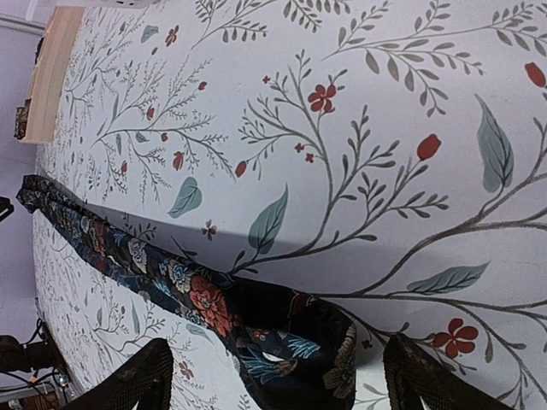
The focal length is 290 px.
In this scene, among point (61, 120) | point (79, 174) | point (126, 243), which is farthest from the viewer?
point (61, 120)

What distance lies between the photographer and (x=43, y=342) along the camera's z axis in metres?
0.456

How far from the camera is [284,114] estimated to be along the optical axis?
125 mm

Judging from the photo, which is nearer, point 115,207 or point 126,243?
point 126,243

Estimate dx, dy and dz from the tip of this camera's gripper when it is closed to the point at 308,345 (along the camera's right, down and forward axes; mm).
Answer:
(12, 4, 13)

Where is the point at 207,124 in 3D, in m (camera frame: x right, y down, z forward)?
(-0.037, -0.043, 0.154)

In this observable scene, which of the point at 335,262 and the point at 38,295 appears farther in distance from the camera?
the point at 38,295

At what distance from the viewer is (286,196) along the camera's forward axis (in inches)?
4.86

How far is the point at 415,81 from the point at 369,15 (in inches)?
1.46

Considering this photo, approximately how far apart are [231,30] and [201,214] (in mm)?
107

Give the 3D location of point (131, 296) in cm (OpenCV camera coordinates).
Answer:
(-11.5, 7.5, 20.7)

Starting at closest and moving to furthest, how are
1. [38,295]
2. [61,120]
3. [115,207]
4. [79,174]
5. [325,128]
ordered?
[325,128] < [115,207] < [79,174] < [61,120] < [38,295]

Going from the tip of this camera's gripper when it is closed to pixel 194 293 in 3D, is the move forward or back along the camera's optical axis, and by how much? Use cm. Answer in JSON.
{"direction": "forward", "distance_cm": 3.1}

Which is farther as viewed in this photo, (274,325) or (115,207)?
(115,207)

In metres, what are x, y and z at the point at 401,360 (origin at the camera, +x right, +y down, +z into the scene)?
(0.041, 0.051, 0.079)

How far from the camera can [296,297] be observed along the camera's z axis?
0.115 meters

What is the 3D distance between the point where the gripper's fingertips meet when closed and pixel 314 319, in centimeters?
2.1

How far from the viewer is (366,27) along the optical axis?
10.1cm

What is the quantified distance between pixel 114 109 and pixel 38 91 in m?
0.314

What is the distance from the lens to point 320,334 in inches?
4.07

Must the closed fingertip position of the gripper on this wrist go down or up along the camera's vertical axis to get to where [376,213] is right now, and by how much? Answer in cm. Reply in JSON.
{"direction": "up", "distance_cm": 4.9}

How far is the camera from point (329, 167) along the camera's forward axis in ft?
0.368

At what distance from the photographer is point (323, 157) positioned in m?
0.114

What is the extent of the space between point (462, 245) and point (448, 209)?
1.3cm

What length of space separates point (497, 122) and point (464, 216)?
1.35 inches

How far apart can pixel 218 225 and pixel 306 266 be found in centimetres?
5.3

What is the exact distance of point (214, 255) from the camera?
0.490ft
